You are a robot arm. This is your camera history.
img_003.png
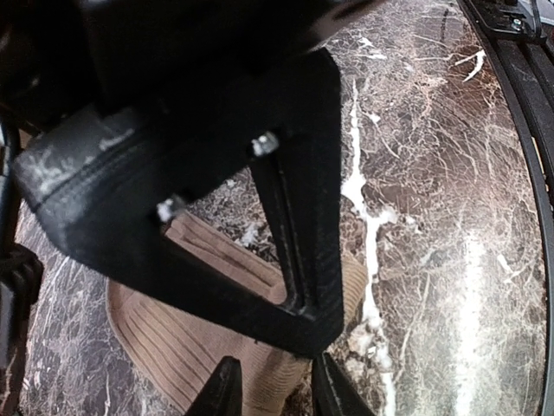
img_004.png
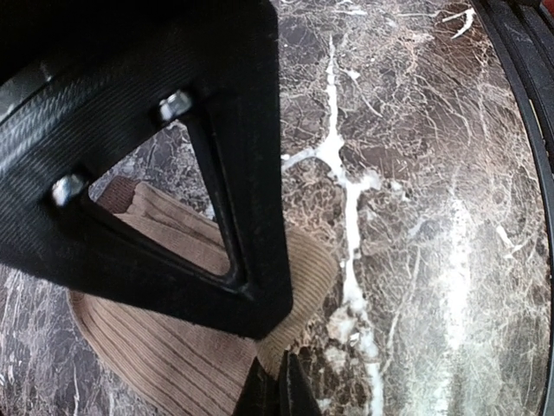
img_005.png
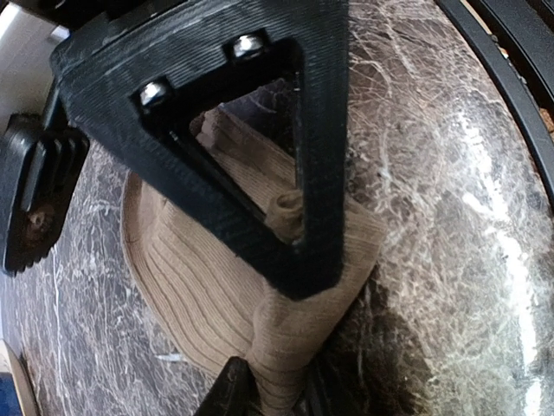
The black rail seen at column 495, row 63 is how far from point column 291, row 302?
11.1cm

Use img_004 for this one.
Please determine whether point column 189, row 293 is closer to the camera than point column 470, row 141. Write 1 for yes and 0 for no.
1

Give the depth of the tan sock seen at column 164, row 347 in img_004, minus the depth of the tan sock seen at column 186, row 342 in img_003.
-2.0cm

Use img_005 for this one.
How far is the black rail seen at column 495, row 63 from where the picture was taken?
7.8cm

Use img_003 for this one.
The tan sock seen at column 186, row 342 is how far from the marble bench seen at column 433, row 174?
16.7cm

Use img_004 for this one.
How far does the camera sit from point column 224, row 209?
6.5cm

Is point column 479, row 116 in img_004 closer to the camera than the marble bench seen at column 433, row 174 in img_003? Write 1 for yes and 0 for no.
1

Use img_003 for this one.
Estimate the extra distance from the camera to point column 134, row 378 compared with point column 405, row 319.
2.6cm

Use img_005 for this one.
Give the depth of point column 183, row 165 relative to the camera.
6.2cm

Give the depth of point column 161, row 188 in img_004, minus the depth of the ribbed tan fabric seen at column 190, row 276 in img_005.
4.4cm

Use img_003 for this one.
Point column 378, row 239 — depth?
14.7cm

